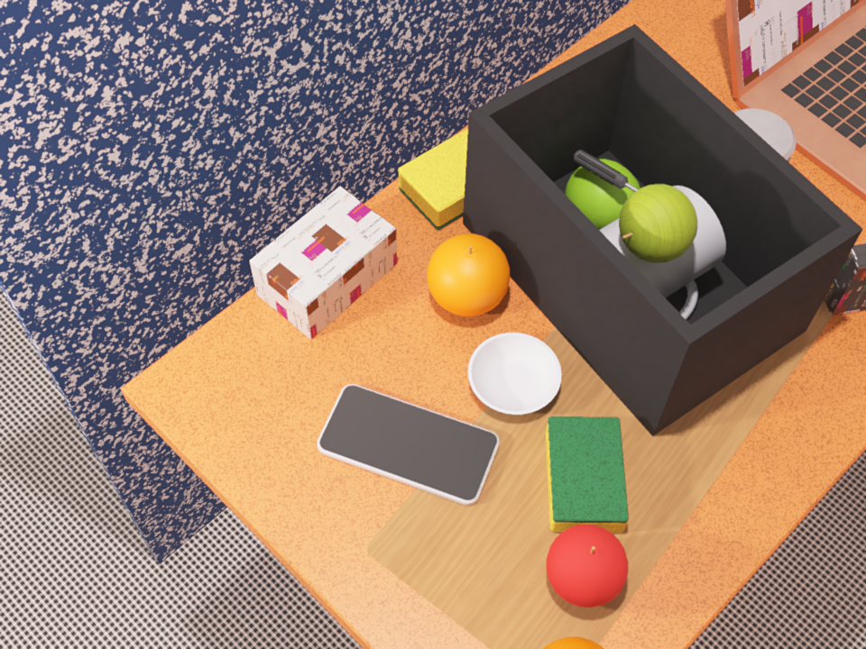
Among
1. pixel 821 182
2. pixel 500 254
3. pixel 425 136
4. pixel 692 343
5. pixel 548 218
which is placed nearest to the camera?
pixel 692 343

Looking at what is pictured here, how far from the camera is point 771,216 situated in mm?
1058

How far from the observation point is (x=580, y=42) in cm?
132.9

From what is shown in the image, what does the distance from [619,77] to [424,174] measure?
0.718 feet

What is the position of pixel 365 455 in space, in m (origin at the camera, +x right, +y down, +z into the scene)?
(-0.061, 0.120, 1.042)

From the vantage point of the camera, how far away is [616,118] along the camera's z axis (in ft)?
3.921

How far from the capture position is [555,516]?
0.991 metres

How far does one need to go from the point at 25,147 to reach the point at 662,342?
0.613 m

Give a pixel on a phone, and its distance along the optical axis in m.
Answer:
[409,443], 1.049 m

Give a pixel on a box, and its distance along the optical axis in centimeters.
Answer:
(325, 261), 108.9 centimeters

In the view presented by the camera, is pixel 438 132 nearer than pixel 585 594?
No

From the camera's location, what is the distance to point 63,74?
1.050 m

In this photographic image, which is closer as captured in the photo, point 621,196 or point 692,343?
point 692,343

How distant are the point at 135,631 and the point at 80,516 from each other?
0.229 m

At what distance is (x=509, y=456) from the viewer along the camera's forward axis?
3.452 feet

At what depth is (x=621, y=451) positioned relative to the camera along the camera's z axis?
1.024 m

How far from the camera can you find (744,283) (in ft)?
3.774

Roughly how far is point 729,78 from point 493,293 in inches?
17.07

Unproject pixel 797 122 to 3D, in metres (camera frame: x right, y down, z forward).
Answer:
(0.400, -0.222, 1.254)
